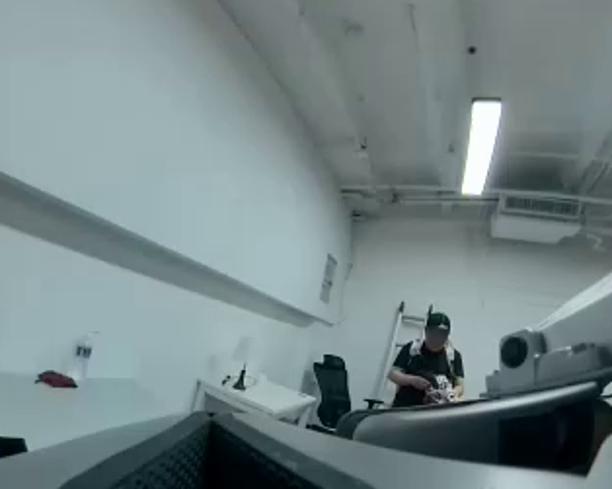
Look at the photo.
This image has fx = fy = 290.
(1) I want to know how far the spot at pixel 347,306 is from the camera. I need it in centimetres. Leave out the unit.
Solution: 391.5
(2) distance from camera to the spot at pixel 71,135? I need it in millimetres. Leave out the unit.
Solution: 698
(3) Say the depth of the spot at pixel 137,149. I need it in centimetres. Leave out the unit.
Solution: 95.2
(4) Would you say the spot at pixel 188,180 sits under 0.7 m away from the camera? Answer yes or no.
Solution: No
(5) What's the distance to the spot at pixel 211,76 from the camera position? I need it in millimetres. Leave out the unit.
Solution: 1351
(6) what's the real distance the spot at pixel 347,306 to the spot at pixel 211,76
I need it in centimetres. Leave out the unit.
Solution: 320.7
